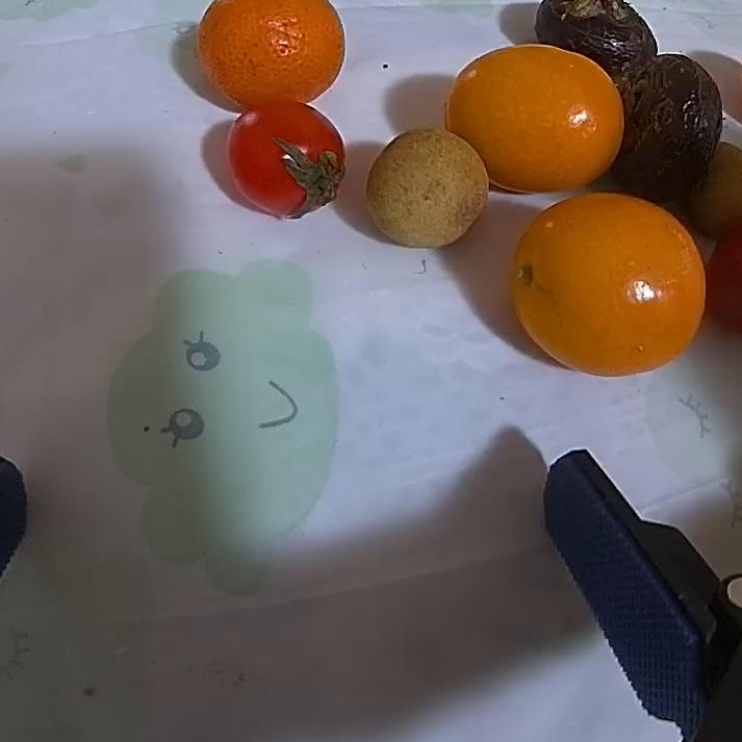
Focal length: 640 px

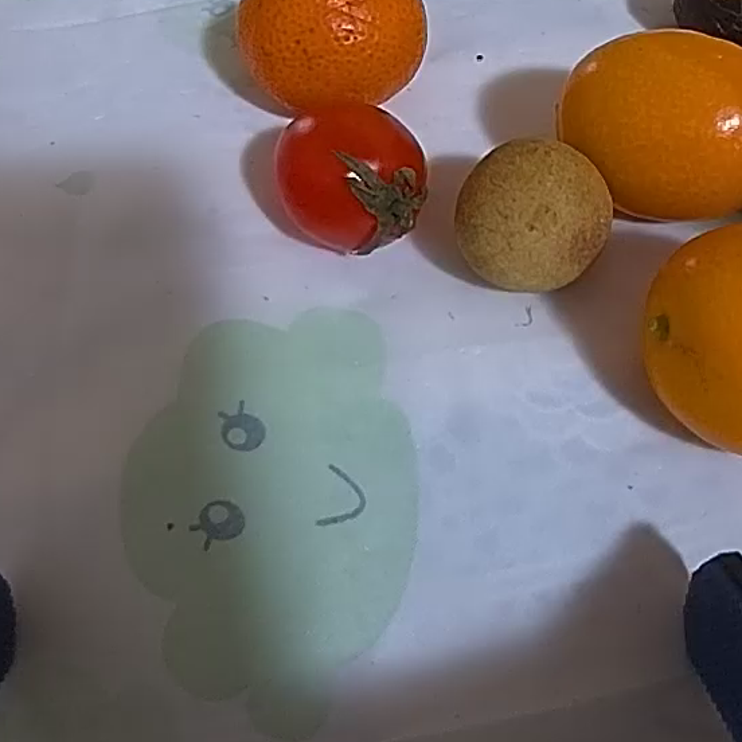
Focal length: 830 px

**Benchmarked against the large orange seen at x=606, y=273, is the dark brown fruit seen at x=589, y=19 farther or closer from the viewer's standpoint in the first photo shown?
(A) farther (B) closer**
(A)

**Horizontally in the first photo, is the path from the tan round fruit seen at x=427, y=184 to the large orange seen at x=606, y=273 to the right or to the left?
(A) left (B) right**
(B)

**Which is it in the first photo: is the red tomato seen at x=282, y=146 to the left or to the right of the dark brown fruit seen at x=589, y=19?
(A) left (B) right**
(A)

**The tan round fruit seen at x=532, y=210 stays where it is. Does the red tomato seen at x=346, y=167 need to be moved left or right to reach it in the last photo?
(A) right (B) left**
(A)

